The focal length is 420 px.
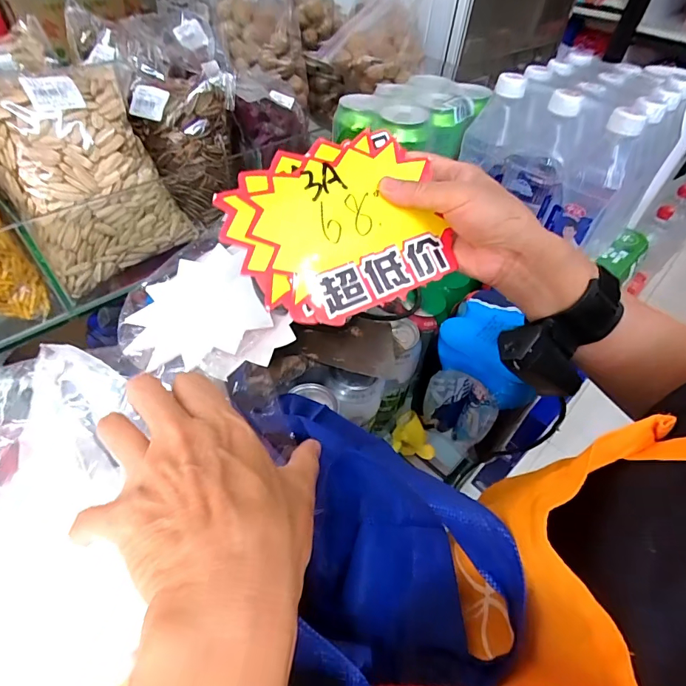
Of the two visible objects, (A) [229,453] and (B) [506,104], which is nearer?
(A) [229,453]

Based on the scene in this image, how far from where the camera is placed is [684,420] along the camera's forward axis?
0.20m

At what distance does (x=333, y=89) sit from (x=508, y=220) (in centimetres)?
52.6

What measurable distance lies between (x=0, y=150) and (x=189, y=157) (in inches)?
6.13

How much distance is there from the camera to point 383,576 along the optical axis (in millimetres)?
240

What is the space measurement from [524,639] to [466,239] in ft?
0.79

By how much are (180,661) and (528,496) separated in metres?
0.16

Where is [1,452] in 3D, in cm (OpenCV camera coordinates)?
(-19.6, 6.3, 24.0)

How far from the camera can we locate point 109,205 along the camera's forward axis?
386 mm

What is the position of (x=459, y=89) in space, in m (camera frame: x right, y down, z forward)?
(0.142, -0.309, 0.510)

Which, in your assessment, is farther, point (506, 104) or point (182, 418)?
point (506, 104)

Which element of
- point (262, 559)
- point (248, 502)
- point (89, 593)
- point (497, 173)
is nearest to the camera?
point (262, 559)

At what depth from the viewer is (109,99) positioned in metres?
0.37

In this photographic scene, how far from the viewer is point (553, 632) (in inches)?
7.32

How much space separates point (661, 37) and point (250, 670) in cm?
200.7

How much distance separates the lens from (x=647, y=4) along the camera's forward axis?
127.5 centimetres

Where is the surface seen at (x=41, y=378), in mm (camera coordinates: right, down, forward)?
(-183, 21, 254)

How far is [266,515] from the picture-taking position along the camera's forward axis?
0.577 ft

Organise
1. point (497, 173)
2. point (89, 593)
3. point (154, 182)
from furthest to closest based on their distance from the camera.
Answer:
point (497, 173)
point (154, 182)
point (89, 593)

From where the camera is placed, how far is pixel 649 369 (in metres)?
0.31

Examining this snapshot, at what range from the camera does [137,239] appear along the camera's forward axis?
1.390 ft

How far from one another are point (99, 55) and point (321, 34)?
33.1 centimetres

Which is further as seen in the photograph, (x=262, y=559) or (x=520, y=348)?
(x=520, y=348)
